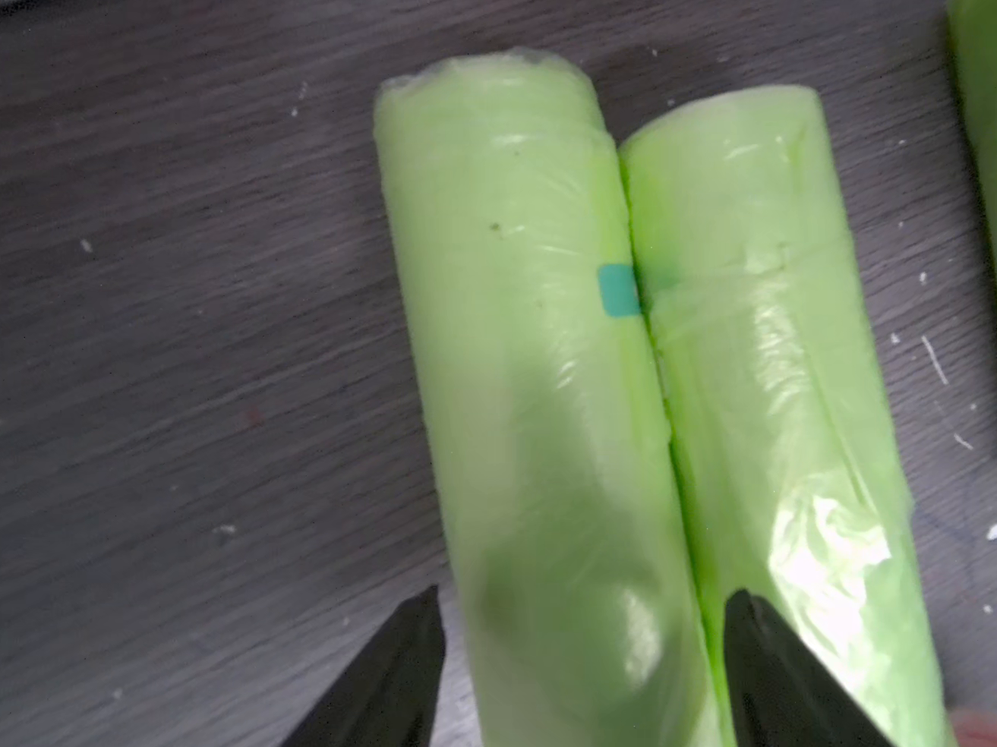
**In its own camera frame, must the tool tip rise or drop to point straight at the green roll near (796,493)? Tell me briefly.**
Up in the wrist-cam view.

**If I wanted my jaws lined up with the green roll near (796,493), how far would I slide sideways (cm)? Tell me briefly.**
It's 4.1 centimeters right.

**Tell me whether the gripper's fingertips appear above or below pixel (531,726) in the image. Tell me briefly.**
In the image, the gripper's fingertips are above pixel (531,726).

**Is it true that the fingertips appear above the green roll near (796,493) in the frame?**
No.

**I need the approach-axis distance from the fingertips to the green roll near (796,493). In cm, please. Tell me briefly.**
1.1 centimeters forward.

